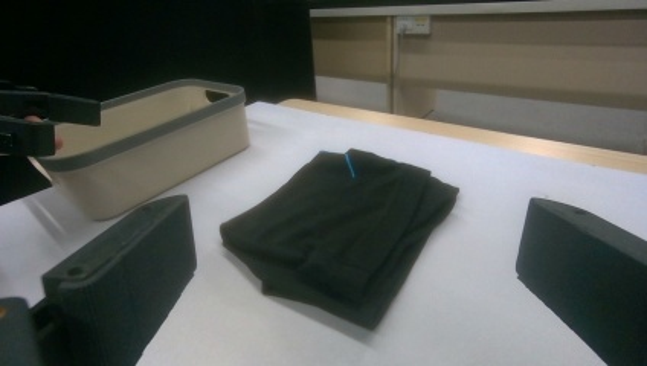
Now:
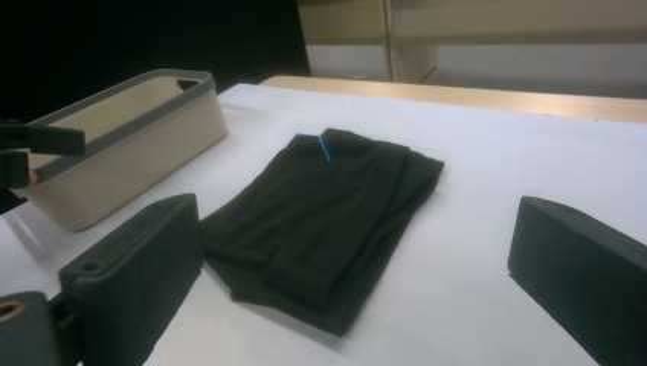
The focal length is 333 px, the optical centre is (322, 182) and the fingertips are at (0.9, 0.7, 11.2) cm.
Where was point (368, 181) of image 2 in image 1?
[392, 198]
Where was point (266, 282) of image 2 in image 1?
[300, 278]
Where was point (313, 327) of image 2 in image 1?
[345, 321]
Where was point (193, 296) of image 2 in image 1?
[221, 289]
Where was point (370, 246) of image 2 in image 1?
[396, 253]
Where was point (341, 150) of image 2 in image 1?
[365, 168]
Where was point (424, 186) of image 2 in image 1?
[443, 207]
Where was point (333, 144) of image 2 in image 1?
[358, 162]
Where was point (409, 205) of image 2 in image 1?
[429, 222]
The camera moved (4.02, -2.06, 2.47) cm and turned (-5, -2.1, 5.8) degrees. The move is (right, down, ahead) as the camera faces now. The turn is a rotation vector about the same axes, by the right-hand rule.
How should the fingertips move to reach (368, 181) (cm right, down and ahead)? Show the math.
Same point in image 1: (392, 198)
Lens distortion: small
Corrected for the turn = (392, 198) rotated by (5, 2.1, -5.8) degrees = (405, 161)
Parallax in x = 405 − 368 = 37 px
Pixels from centre = 405 − 322 = 83 px
Depth = (focal length × move right − pixels from centre × move ahead) ÷ parallax = (333 × 4.02 − 83 × 2.47) ÷ 37 = (1338.66 − 205.01) ÷ 37 = 1133.65 ÷ 37 = 30.6 cm
Right of the camera = (x − centre x) × depth ÷ focal length = (368 − 322) × 30.6 ÷ 333 = 4.2 cm
Down from the camera = (y − centre y) × depth ÷ focal length = (181 − 182) × 30.6 ÷ 333 = -0.1 cm
From the fingertips = (right, down, depth) − fingertips = (4.2, -0.1, 30.6) − (0.9, 0.7, 11.2) = (3.3, -0.8, 19.4) cm
Would the fingertips close on that exact spot? no
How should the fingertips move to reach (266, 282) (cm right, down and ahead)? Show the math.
Same point in image 1: (300, 278)
Lens distortion: small
Corrected for the turn = (300, 278) rotated by (5, 2.1, -5.8) degrees = (321, 248)
Parallax in x = 321 − 266 = 55 px
Pixels from centre = 321 − 322 = -1 px
Depth = (focal length × move right − pixels from centre × move ahead) ÷ parallax = (333 × 4.02 − (-1) × 2.47) ÷ 55 = (1338.66 − (-2.47)) ÷ 55 = 1341.13 ÷ 55 = 24.4 cm
Right of the camera = (x − centre x) × depth ÷ focal length = (266 − 322) × 24.4 ÷ 333 = -4.1 cm
Down from the camera = (y − centre y) × depth ÷ focal length = (282 − 182) × 24.4 ÷ 333 = 7.3 cm
From the fingertips = (right, down, depth) − fingertips = (-4.1, 7.3, 24.4) − (0.9, 0.7, 11.2) = (-5.0, 6.6, 13.2) cm
Would the fingertips close on that exact spot? no
